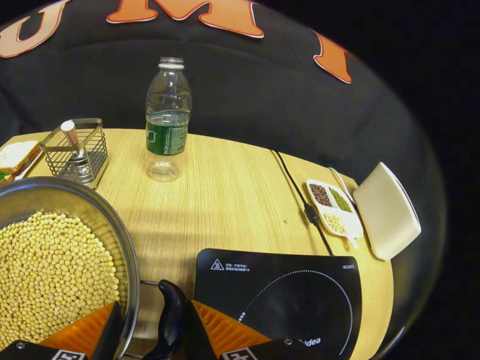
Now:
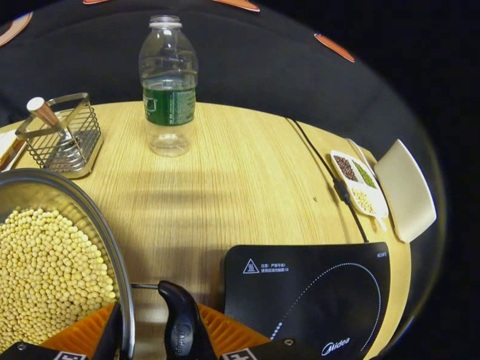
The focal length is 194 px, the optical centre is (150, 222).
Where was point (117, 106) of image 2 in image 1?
[123, 131]
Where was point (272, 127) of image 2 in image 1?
[255, 159]
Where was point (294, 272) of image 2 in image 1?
[255, 273]
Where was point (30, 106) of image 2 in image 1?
[63, 127]
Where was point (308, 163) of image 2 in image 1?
[283, 190]
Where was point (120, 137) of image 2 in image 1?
[123, 160]
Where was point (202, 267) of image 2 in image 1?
[180, 271]
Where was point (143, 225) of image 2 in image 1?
[134, 236]
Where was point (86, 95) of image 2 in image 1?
[100, 121]
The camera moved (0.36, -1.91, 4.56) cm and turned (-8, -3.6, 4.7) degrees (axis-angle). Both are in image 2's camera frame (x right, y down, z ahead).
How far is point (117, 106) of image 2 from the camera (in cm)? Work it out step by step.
In image 1: (123, 131)
Lens distortion: too large to triangulate
Depth by eye ≈ 32.9 cm
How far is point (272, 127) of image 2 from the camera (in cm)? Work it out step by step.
In image 1: (255, 159)
Lens distortion: too large to triangulate
Depth by eye ≈ 27.9 cm
